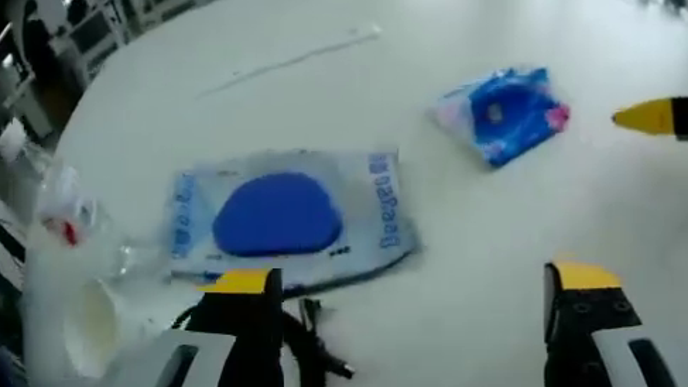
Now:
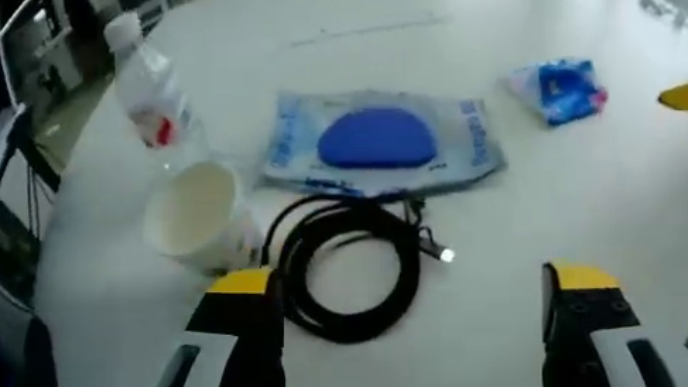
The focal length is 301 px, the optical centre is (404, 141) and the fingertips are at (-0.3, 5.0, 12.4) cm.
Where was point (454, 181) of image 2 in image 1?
[358, 272]
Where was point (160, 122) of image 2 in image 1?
[63, 226]
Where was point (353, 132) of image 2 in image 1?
[249, 210]
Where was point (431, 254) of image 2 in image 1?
[332, 370]
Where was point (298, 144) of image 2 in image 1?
[197, 229]
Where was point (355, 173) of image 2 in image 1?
[253, 262]
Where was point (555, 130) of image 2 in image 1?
[500, 170]
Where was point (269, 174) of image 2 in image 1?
[171, 266]
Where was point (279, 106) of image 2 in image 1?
[174, 185]
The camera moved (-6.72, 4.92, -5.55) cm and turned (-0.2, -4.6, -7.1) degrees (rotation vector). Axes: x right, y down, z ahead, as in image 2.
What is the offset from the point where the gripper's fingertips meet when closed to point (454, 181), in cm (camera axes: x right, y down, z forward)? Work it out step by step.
Match in image 1: (358, 272)
Lens distortion: small
Without the rotation = (358, 272) rotated by (0.2, 4.6, 7.1) degrees = (367, 264)
Disparity in x = 367 - 454 = -87 px
Pixels from centre = 367 - 404 = -37 px
Depth = (focal length * move right - pixels from centre * move ahead) / disparity = (301 * (-6.72) - (-37) * (-5.55)) / (-87) = (-2022.72 - 205.35) / (-87) = -2228.07 / (-87) = 25.6 cm
Right of the camera = (x - centre x) * depth / focal length = (454 - 404) * 25.6 / 301 = 4.3 cm
Down from the camera = (y - centre y) * depth / focal length = (181 - 141) * 25.6 / 301 = 3.4 cm
Offset = (right, down, depth) - fingertips = (4.3, 3.4, 25.6) - (-0.3, 5.0, 12.4) = (4.6, -1.6, 13.2) cm
Between the fingers? no
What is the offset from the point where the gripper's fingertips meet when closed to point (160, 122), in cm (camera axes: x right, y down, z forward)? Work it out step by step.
Match in image 1: (63, 226)
Lens distortion: too large to triangulate
Depth by eye: about 18.0 cm
Right of the camera: about -19.5 cm
Down from the camera: about -1.6 cm
Offset = (right, down, depth) - fingertips = (-19.5, -1.6, 18.0) - (-0.3, 5.0, 12.4) = (-19.2, -6.6, 5.6) cm
Between the fingers? no
